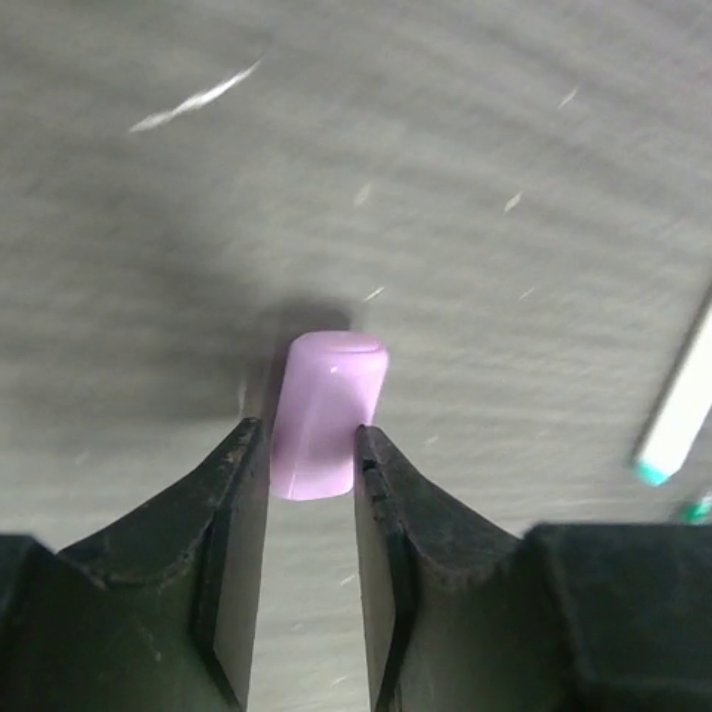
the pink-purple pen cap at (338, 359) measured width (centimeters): 2
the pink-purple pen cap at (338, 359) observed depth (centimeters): 14
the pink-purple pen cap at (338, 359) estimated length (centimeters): 4
